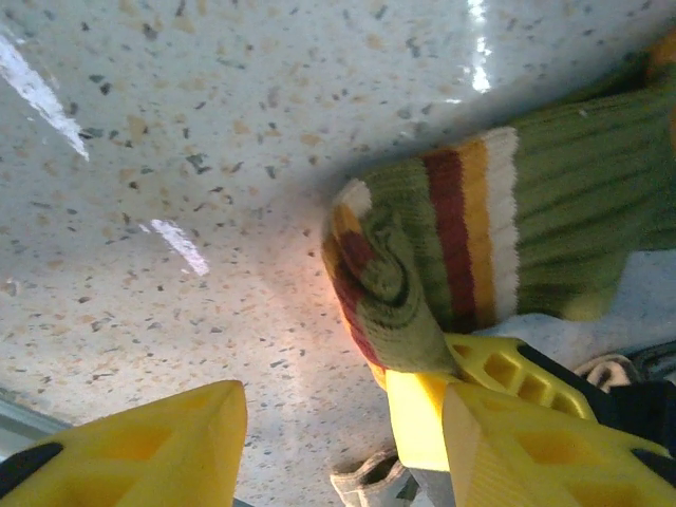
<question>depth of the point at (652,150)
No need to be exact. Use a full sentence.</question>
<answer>The depth of the point at (652,150) is 5 inches.</answer>
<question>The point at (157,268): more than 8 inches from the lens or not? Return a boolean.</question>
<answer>false</answer>
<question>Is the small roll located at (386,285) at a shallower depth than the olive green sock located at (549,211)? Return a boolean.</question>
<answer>true</answer>
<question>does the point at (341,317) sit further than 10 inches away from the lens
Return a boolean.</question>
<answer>false</answer>
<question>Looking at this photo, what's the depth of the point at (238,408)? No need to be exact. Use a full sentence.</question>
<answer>Measured from the camera, the point at (238,408) is 3 inches away.</answer>
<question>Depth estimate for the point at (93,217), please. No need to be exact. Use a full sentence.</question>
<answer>The depth at the point at (93,217) is 4 inches.</answer>
